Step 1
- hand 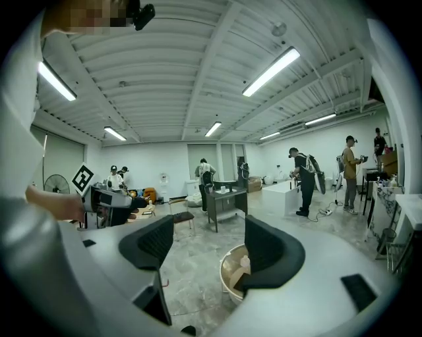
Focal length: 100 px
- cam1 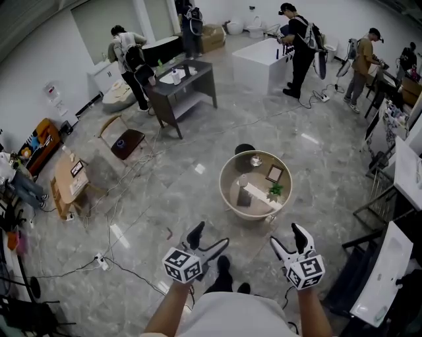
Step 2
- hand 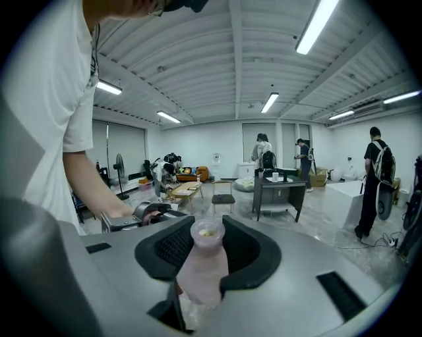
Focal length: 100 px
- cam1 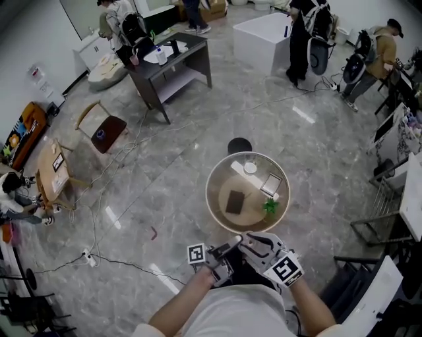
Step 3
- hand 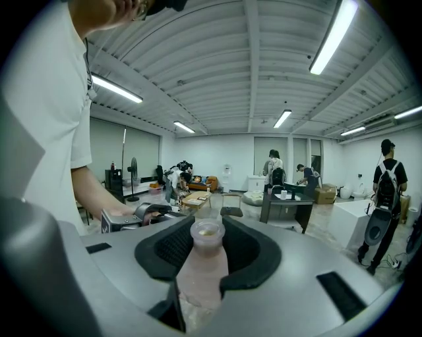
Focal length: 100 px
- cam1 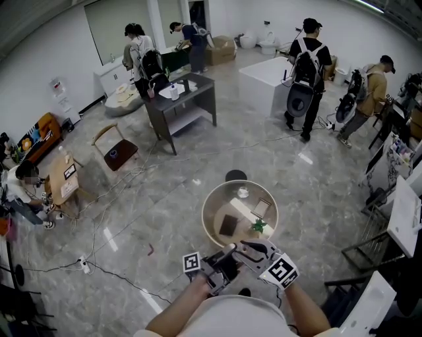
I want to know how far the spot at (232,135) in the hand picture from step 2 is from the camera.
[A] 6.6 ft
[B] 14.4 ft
[B] 14.4 ft
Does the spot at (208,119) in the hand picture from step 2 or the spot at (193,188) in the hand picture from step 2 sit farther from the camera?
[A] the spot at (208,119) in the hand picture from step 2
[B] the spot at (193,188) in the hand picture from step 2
[A] the spot at (208,119) in the hand picture from step 2
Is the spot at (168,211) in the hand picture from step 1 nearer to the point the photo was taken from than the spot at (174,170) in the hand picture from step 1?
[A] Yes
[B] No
[A] Yes
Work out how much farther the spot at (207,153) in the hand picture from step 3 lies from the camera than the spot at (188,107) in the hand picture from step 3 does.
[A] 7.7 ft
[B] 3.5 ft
[A] 7.7 ft
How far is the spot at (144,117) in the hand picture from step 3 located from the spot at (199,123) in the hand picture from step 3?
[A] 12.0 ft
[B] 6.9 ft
[B] 6.9 ft
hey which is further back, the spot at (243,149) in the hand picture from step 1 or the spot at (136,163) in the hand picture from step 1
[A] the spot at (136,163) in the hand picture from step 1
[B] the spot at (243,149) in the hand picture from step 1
[B] the spot at (243,149) in the hand picture from step 1
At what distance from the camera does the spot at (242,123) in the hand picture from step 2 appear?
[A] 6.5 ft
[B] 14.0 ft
[B] 14.0 ft
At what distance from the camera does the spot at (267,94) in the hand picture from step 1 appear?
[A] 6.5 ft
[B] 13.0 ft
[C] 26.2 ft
[A] 6.5 ft
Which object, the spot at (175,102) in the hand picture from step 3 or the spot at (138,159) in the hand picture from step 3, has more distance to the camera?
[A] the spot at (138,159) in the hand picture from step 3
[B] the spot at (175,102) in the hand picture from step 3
[A] the spot at (138,159) in the hand picture from step 3
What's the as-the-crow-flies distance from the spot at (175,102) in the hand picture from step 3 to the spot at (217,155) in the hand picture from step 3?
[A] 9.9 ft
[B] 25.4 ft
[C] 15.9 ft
[A] 9.9 ft
